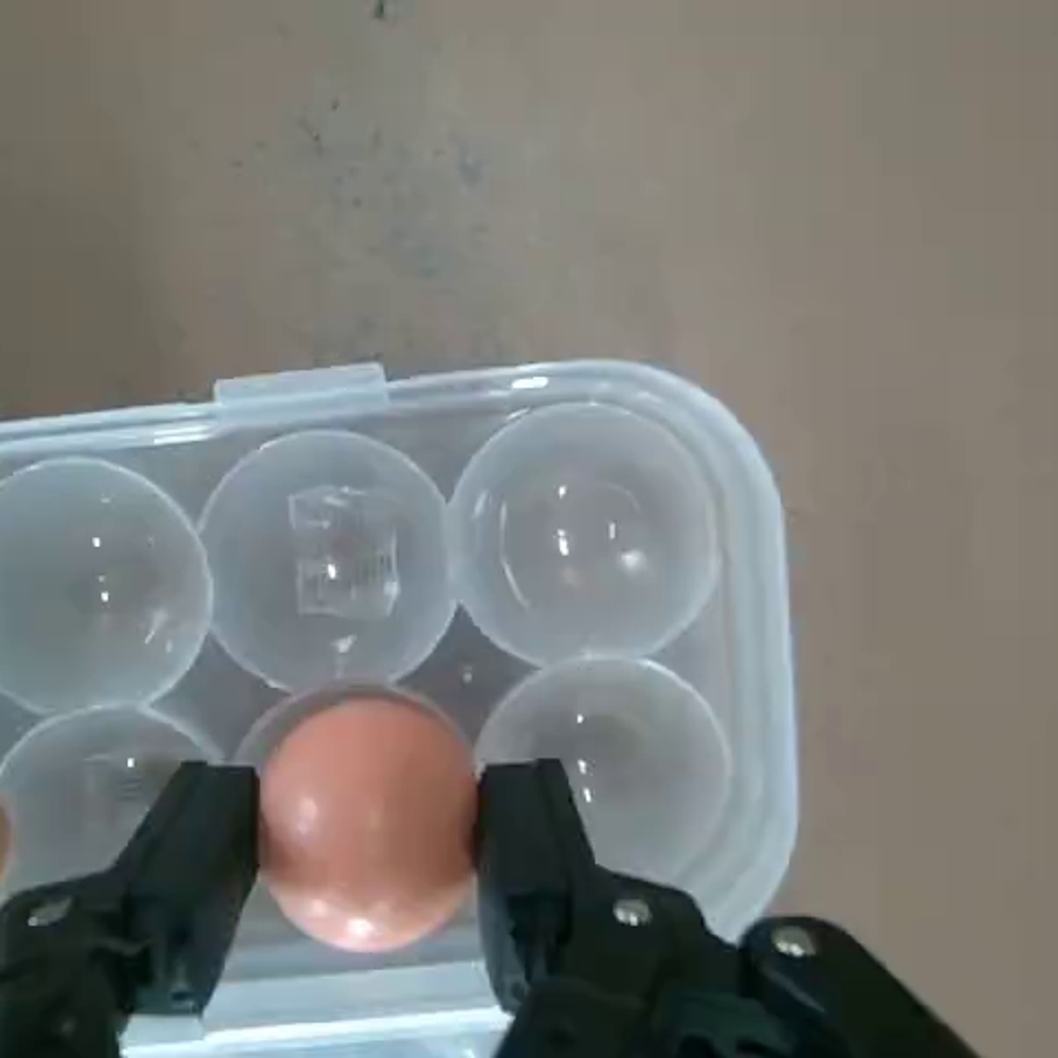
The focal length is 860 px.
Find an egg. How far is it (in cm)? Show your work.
Pixel: (366, 787)
Edge pixels: (368, 697), (368, 951)
Size in pixels = 951 - 697 = 254 px
Real size ≈ 3.8 cm
Depth = focal length * real size / size in pixels = 860 * 3.8 / 254 = 12.9 cm
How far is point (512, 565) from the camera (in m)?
0.168
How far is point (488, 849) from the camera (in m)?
0.118
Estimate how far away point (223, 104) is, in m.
0.180
